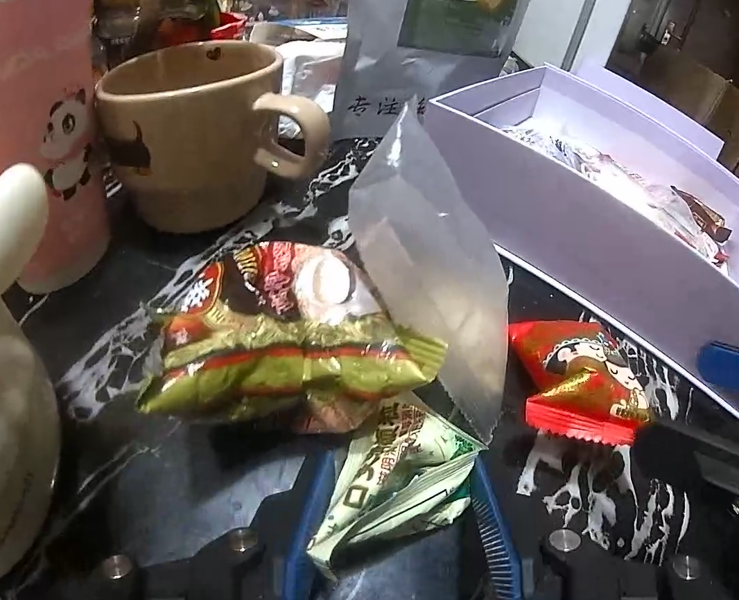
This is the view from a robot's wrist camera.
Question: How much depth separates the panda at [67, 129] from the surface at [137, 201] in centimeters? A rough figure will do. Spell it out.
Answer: five centimetres

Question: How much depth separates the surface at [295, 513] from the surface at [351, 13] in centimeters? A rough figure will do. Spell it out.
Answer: eleven centimetres

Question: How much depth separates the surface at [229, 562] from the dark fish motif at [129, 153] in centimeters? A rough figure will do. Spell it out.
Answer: eight centimetres

